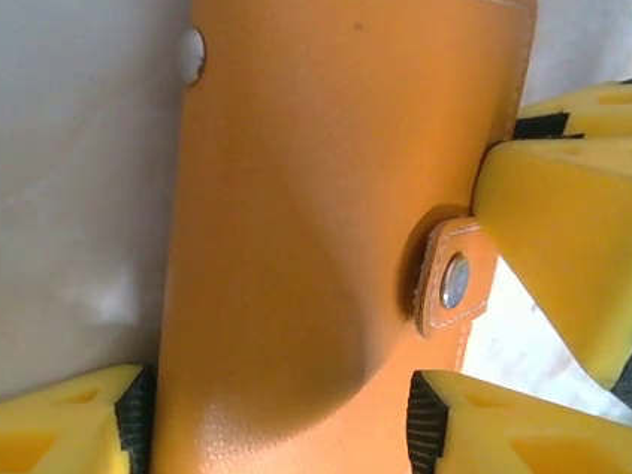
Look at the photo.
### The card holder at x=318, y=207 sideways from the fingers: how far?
right 0.5 cm

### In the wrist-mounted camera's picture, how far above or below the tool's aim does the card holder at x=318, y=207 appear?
up 3.4 cm

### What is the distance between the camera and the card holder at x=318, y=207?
7.9 cm

